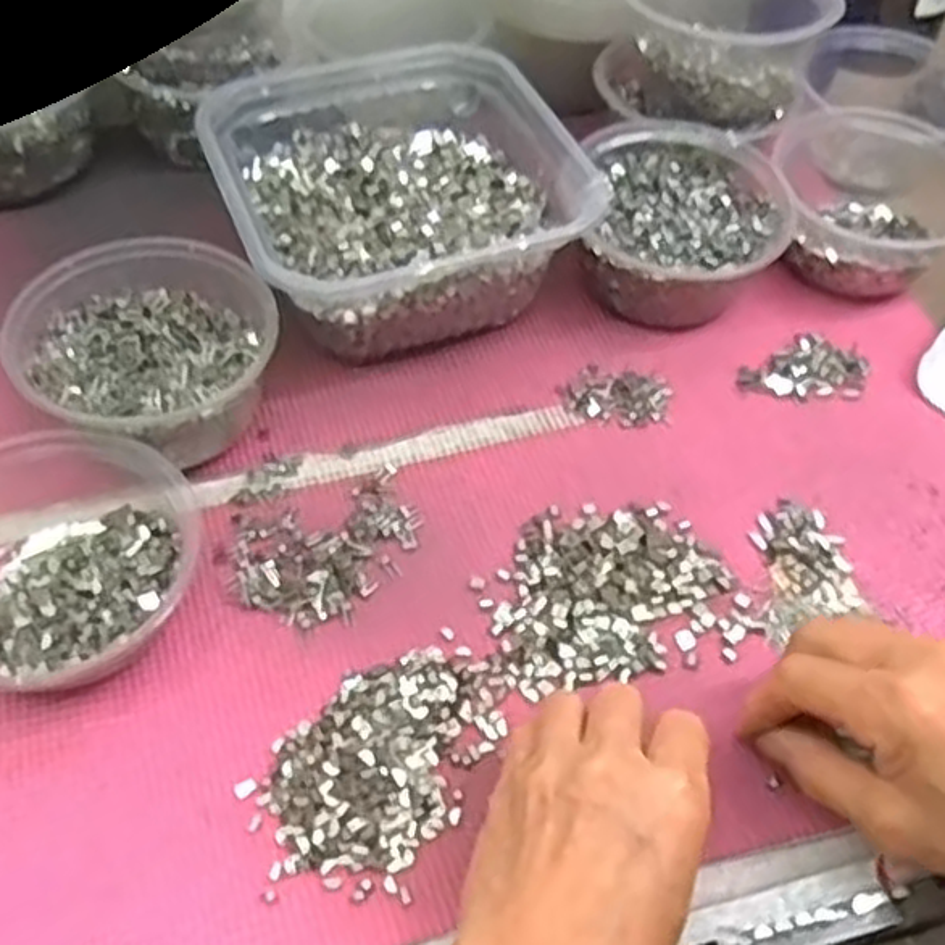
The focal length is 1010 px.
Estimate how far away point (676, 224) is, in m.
0.512
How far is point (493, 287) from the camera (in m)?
0.505
